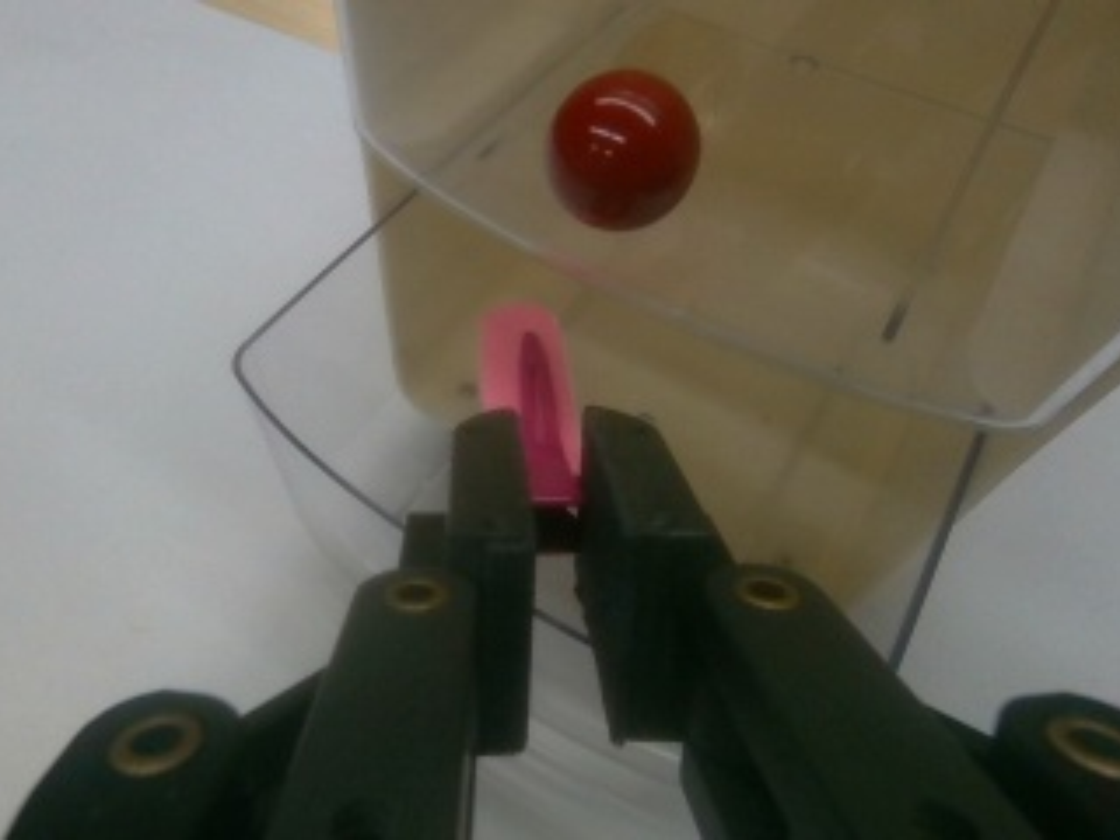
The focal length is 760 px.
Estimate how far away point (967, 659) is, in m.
0.196
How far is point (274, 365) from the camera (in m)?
0.150
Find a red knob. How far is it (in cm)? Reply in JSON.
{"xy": [624, 148], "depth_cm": 8.3}
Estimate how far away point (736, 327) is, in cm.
22.5
